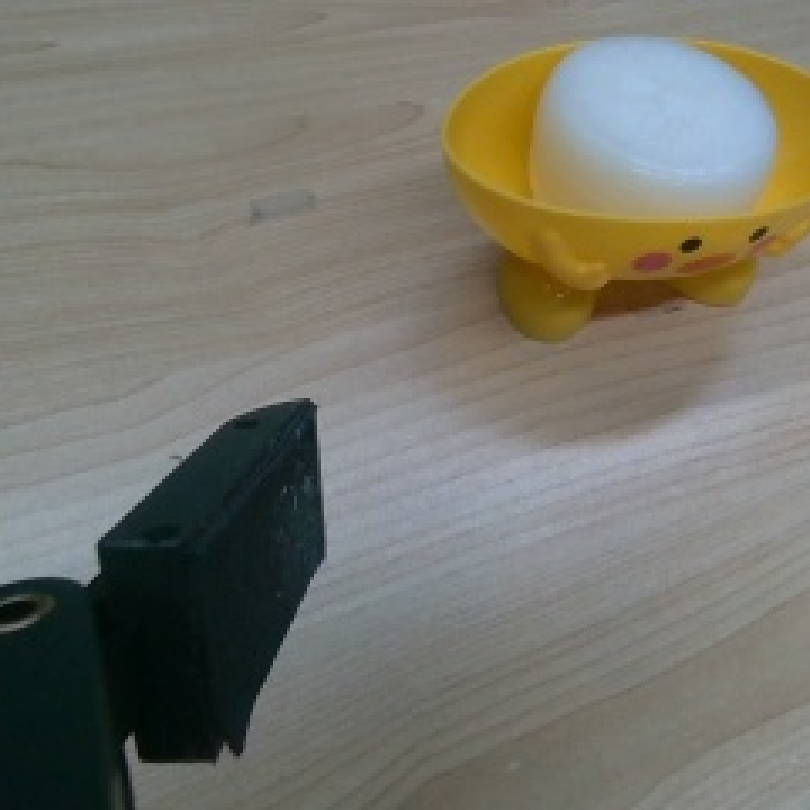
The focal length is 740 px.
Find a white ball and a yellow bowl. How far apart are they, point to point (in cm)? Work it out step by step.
White ball: at (653, 140), depth ≈ 18.2 cm
Yellow bowl: at (572, 248), depth ≈ 18.5 cm
Gap across the image ≈ 3.3 cm
Depth gap = 18.5 - 18.2 = 0.3 cm
Total distance = √(gap across the image² + depth gap²) = √(3.3² + 0.3²) = 3.3 cm
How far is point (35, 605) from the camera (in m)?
0.064
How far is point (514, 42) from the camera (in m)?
0.305
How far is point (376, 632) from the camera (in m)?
0.171
